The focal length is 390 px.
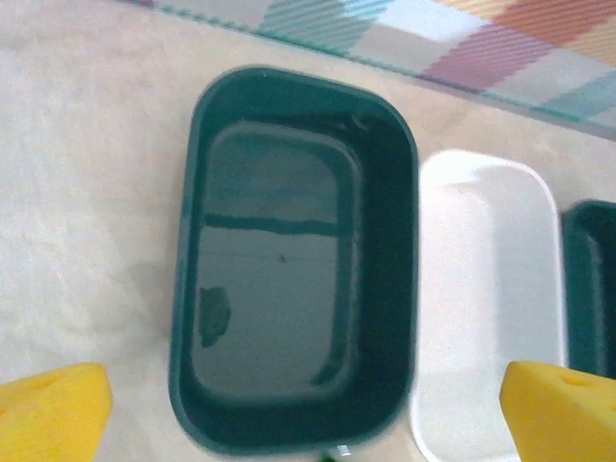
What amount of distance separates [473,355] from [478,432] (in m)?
0.074

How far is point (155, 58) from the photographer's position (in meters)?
0.292

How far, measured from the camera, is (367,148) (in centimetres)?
32.4

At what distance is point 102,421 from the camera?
0.292 ft

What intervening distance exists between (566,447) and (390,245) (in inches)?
9.20

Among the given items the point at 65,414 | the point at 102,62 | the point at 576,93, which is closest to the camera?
the point at 65,414

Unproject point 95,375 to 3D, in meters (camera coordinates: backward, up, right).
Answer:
(-0.086, -0.032, -0.048)

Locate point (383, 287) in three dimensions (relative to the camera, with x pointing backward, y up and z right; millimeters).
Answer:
(-307, -44, 59)

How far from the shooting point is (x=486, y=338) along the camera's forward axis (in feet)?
1.260

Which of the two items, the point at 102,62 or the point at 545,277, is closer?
the point at 102,62

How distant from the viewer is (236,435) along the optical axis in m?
0.236

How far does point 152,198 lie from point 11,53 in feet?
0.425

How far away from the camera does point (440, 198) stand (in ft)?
1.242

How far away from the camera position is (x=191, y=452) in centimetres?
27.2

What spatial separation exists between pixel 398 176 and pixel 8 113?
272 mm

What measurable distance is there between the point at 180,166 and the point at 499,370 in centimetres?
35.1

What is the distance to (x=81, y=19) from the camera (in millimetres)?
275

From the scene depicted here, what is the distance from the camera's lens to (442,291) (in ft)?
1.216

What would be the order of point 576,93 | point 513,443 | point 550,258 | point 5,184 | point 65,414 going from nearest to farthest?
point 65,414, point 5,184, point 513,443, point 550,258, point 576,93

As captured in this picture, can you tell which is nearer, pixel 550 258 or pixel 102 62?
pixel 102 62

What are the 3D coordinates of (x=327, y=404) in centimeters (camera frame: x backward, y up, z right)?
(-29.3, -13.1, 1.5)

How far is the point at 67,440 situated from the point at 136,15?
0.307 metres

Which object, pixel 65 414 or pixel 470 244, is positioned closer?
pixel 65 414
